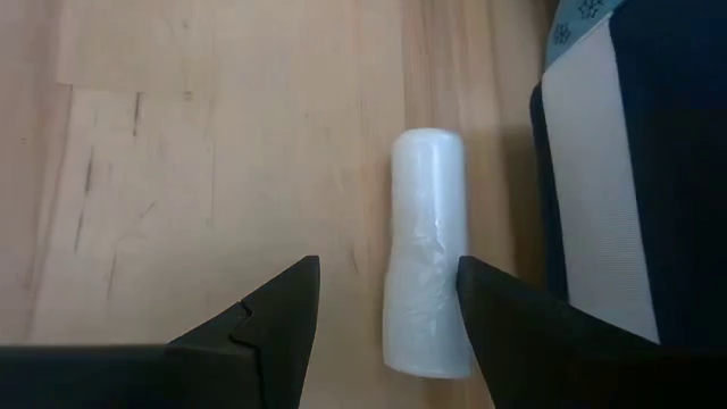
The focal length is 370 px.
(1) I need the width of the white roll at pixel x=427, y=350. (in cm) Just the number.
Solution: 2.3
(2) Along whichever side is longest, how long is the white roll at pixel x=427, y=350, in cm? Just the number.
Solution: 7.6
